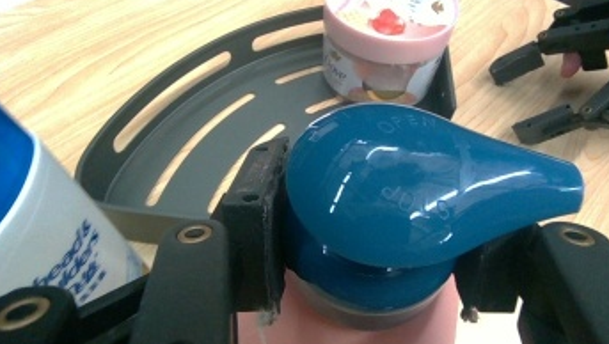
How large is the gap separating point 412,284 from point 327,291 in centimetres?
1.8

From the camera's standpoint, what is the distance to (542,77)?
329 mm

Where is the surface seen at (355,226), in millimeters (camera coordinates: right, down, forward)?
(10, 10, 73)

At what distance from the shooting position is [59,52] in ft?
1.101

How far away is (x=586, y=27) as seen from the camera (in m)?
0.267

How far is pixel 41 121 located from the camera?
29.2cm

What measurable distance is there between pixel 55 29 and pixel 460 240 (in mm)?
403

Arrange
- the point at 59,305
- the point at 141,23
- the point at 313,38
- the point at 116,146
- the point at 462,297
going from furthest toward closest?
the point at 141,23 > the point at 313,38 > the point at 116,146 > the point at 462,297 > the point at 59,305

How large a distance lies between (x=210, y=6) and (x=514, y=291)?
37.7cm

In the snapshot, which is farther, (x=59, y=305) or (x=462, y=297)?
(x=462, y=297)

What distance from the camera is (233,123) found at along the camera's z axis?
291mm

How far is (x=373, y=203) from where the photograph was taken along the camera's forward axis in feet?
0.241

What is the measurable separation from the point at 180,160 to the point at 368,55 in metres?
0.148

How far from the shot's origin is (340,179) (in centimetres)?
7.6

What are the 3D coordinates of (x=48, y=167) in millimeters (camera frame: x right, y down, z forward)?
(-65, -1, 102)

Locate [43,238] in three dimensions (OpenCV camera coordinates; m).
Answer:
(-0.067, 0.017, 0.104)

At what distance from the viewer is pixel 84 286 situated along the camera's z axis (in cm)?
12.5

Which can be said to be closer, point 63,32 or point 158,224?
point 158,224

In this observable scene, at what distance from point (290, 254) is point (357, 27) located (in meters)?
0.197

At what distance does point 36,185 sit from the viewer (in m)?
0.097

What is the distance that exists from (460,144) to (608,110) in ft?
0.770

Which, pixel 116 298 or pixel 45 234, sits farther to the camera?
pixel 45 234

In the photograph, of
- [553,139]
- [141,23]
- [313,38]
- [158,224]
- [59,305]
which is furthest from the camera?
[141,23]
